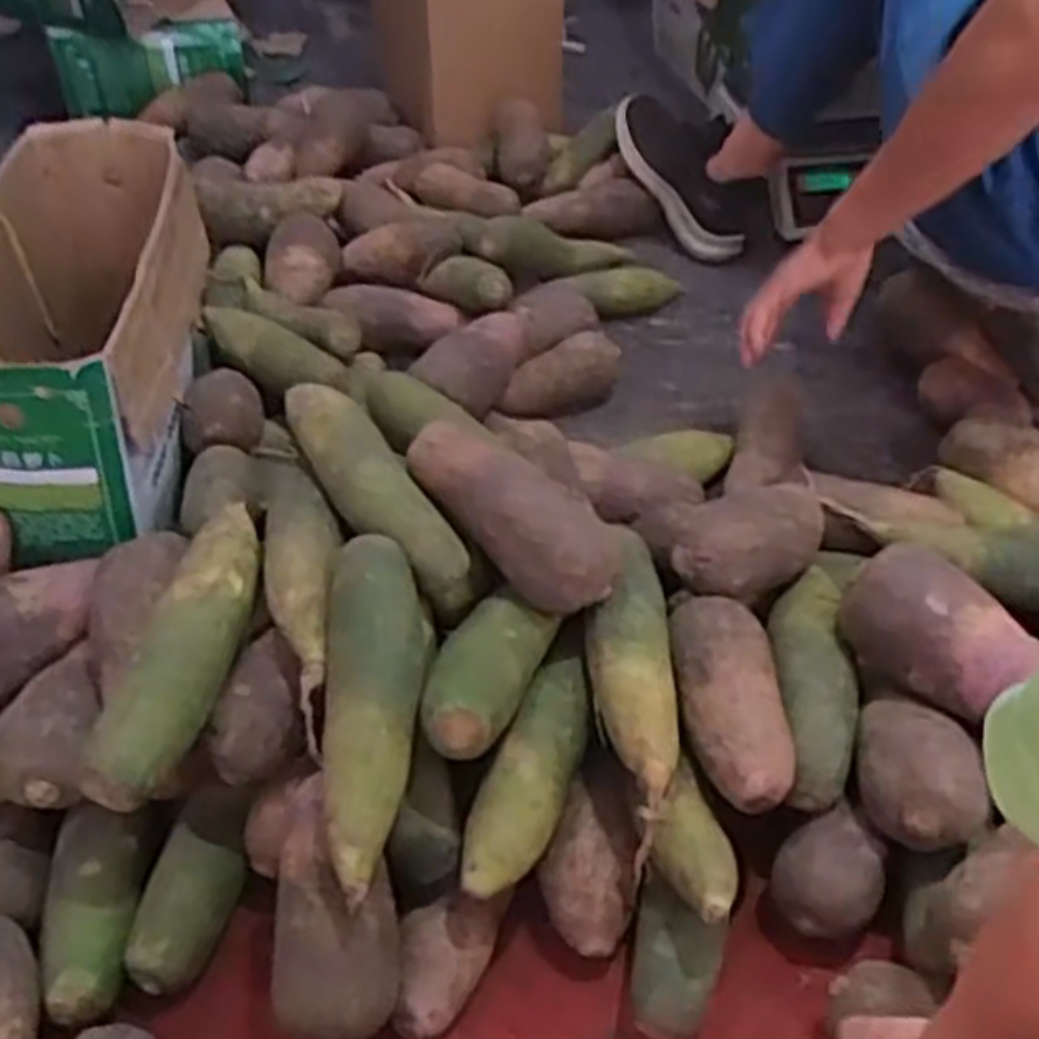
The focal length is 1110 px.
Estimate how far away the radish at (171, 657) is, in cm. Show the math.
Endpoints: (250, 514), (105, 807)
Real size ≈ 20.4 cm
Apparent size = √((250 − 105)² + (807 − 514)²) = 327 px
Depth = focal length × real size / apparent size = 1110 × 20.4 / 327 = 69.2 cm
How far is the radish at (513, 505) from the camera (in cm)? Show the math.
Endpoints: (419, 432), (607, 597)
Real size ≈ 16.6 cm
Apparent size = √((607 − 419)² + (597 − 432)²) = 250 px
Depth = focal length × real size / apparent size = 1110 × 16.6 / 250 = 73.7 cm
